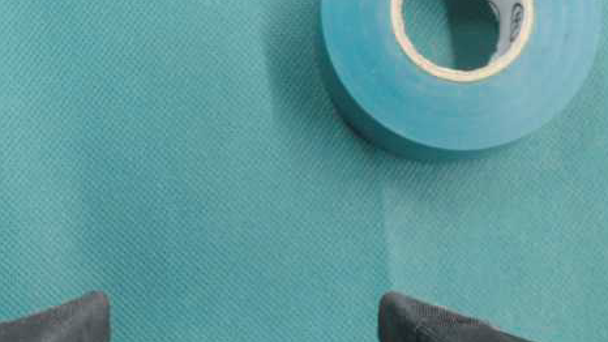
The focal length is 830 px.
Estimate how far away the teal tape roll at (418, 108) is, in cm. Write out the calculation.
Actual span ≈ 6.7 cm
Opposite edges: (325, 65), (590, 65)
Apparent span = 590 - 325 = 265 px
Depth = focal length × actual span / apparent span = 830 × 6.7 / 265 = 21.0 cm
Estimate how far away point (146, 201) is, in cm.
22.6
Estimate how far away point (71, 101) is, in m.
0.228
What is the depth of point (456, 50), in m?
0.229
